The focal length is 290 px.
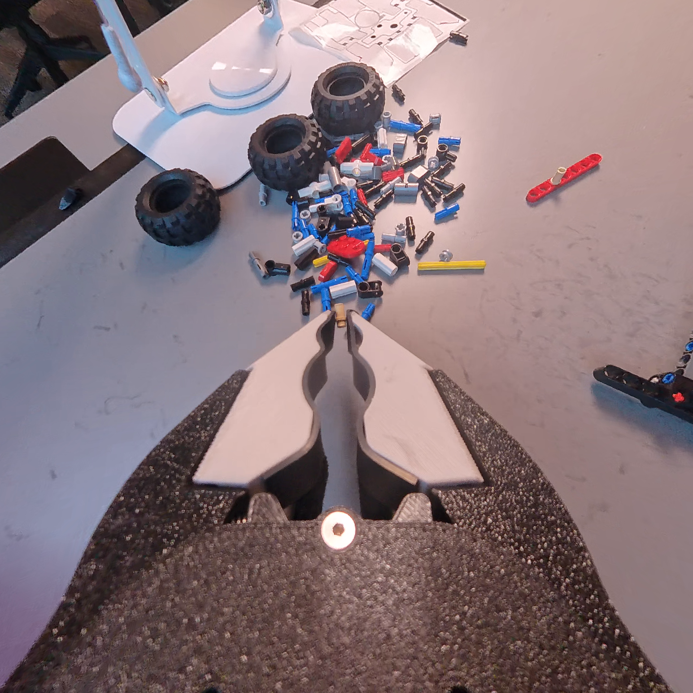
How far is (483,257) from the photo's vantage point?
0.181 metres

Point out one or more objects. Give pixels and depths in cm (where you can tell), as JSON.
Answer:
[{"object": "red beam", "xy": [567, 177], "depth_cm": 18.8}, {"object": "small tan pin", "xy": [340, 310]}, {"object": "yellow axle", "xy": [452, 265], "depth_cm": 17.7}, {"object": "tabletop", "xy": [112, 356], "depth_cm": 18.9}]

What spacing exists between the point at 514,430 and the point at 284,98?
30.8 cm

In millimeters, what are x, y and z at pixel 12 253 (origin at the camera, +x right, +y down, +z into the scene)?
(-266, -74, 232)

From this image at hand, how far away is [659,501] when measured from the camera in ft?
0.424

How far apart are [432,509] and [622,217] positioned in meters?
0.221

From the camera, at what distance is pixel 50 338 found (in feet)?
0.654

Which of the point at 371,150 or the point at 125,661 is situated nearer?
the point at 125,661

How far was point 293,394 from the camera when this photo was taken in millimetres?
87

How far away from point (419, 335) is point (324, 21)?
31.8cm

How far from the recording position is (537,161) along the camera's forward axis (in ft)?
0.654

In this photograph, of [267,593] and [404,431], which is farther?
[404,431]

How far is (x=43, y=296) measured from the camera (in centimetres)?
21.3

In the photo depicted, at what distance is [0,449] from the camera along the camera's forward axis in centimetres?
17.6

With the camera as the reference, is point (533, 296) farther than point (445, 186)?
No

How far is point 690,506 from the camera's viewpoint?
0.127m

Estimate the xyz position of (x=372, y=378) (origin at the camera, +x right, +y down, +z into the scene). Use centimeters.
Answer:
(0.8, 1.0, 9.5)

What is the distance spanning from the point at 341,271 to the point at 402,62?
20.8 cm
